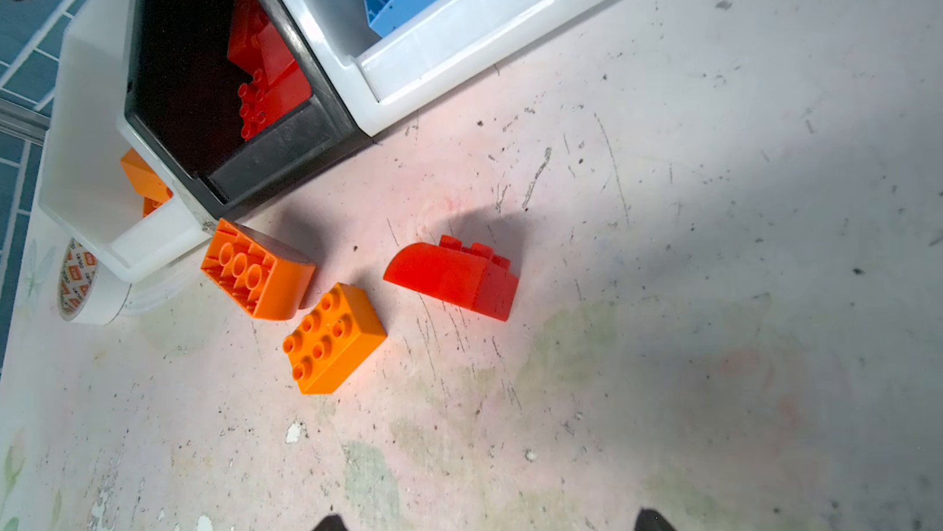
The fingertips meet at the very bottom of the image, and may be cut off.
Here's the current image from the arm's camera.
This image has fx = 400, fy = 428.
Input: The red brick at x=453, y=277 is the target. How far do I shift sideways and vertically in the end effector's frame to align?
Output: left 1.1 cm, up 2.6 cm
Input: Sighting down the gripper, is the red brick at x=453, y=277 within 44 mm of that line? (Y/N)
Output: Y
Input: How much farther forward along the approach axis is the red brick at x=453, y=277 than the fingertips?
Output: 8.1 cm
